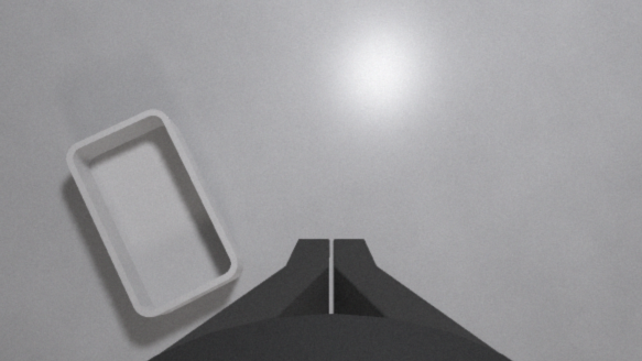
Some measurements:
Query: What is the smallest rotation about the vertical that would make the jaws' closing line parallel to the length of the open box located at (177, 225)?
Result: 63°
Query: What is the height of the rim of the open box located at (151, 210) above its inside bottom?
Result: 0.02 metres
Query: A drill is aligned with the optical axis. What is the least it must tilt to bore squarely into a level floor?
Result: 10°
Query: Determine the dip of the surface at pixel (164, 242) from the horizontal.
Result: 0°
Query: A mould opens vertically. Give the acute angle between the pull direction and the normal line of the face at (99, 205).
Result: 89°
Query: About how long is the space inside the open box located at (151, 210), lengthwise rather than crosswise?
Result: 0.08 metres
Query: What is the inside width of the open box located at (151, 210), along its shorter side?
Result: 0.04 metres
